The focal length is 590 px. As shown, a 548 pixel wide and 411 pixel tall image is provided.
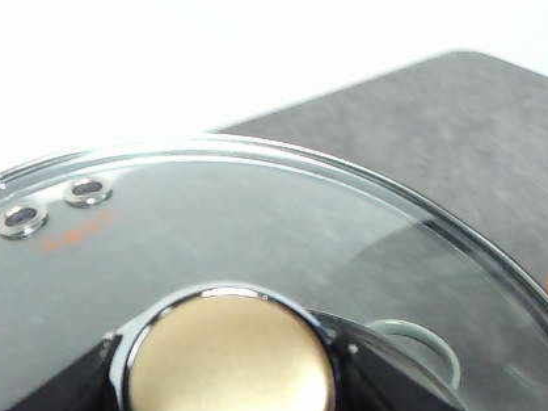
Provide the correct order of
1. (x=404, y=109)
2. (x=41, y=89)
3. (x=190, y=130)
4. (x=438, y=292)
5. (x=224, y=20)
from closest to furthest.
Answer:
(x=438, y=292)
(x=41, y=89)
(x=224, y=20)
(x=190, y=130)
(x=404, y=109)

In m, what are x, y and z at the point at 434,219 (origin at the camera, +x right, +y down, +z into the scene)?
(0.070, 0.007, 0.268)

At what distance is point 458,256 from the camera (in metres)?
0.250

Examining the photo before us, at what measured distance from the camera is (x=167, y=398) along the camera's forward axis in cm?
9.5

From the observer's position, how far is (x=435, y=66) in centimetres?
104.8

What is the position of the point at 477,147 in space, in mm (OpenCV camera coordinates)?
(273, -77, 833)

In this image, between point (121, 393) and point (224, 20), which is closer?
point (121, 393)

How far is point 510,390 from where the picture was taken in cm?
44.7

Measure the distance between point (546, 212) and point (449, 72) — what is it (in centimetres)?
38.5

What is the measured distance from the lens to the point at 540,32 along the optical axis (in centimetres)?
119.9

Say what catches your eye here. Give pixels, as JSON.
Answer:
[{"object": "glass lid", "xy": [62, 271]}]

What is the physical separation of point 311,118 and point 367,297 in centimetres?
39.0

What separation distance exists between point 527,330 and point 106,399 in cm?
16.6

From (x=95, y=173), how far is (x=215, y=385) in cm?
21.4

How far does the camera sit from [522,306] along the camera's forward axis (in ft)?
0.731

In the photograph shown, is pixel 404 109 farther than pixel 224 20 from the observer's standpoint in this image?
Yes

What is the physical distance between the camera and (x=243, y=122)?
88.3cm

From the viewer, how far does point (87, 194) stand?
0.288m
